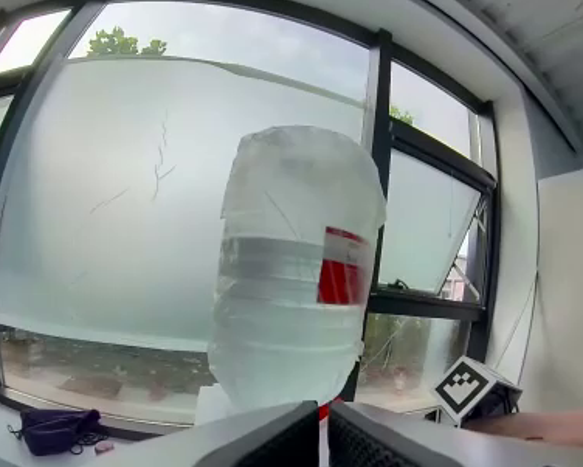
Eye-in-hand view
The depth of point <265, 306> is 290 millimetres.
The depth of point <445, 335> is 1147 millimetres.
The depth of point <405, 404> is 1027 millimetres.
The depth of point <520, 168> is 1074 millimetres.
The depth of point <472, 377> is 187 millimetres.
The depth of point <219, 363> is 310 millimetres.
